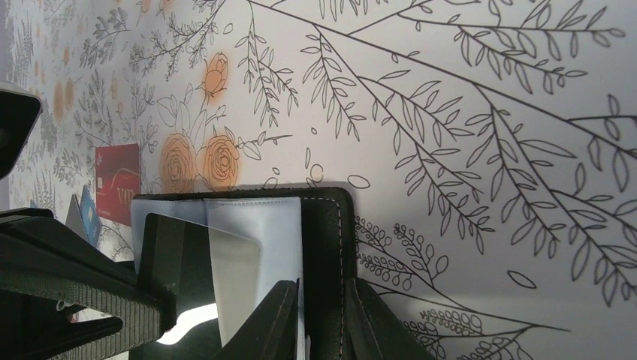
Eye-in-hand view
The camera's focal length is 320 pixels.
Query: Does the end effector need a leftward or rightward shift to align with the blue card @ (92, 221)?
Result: left
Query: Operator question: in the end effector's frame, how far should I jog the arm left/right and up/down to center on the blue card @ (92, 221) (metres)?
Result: Move the gripper 0.194 metres left and 0.070 metres down.
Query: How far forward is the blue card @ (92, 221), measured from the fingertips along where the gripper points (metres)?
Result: Looks like 0.147 metres.
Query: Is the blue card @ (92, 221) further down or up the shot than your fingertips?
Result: In the shot, the blue card @ (92, 221) appears further up.
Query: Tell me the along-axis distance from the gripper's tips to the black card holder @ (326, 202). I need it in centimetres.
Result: Roughly 1.5 centimetres.
